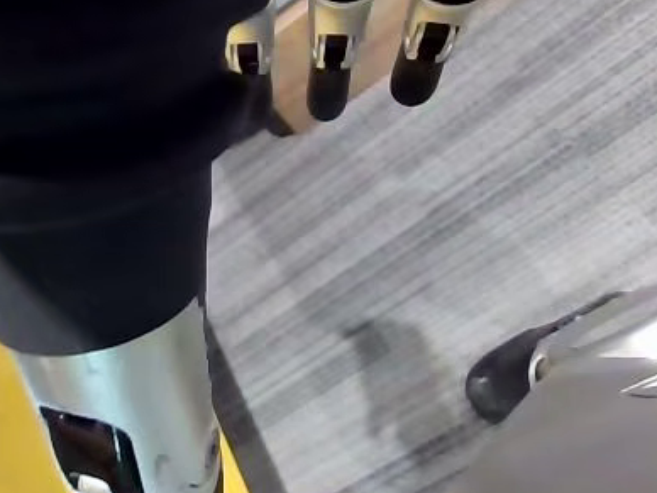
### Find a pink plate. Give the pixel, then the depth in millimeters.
Pink plate not found.

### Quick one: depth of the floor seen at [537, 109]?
644 mm.

